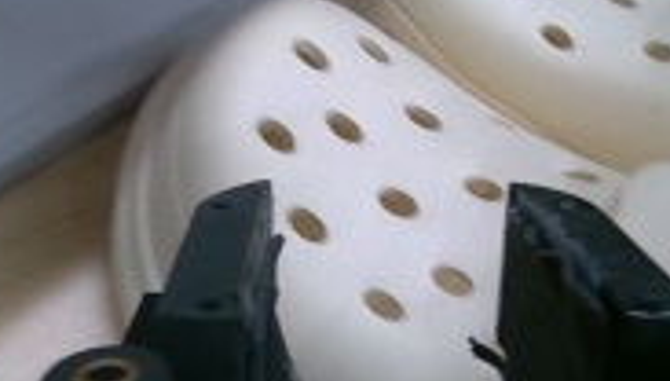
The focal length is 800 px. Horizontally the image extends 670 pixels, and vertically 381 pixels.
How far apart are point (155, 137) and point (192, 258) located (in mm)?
105

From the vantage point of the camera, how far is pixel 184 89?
186mm

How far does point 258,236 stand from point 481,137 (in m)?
0.112

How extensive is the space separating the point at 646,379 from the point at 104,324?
0.543ft

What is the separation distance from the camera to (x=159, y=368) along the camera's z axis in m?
0.073

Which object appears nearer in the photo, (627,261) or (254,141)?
(627,261)

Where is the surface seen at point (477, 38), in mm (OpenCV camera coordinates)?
(39, -42, 225)

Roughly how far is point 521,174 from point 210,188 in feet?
0.237

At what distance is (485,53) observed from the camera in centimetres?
22.5

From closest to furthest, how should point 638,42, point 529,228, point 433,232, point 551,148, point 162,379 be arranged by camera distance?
point 162,379
point 529,228
point 433,232
point 551,148
point 638,42

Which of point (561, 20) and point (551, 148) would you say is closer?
point (551, 148)

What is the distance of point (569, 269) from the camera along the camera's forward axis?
8.7cm

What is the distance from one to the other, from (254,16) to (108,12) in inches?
2.98

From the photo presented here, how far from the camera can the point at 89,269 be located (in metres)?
0.218

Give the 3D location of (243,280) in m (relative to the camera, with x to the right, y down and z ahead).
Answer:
(-0.010, 0.010, 0.083)

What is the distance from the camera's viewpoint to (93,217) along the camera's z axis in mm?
225

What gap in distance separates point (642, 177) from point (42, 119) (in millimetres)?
158

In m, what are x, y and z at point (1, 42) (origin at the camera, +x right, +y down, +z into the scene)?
(-0.097, -0.043, 0.232)

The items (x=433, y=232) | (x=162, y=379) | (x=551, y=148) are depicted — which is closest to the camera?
(x=162, y=379)

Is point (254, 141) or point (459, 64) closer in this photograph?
point (254, 141)

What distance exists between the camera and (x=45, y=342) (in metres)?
0.205

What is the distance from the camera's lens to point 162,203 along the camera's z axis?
0.184 m

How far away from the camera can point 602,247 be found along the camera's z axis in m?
0.089
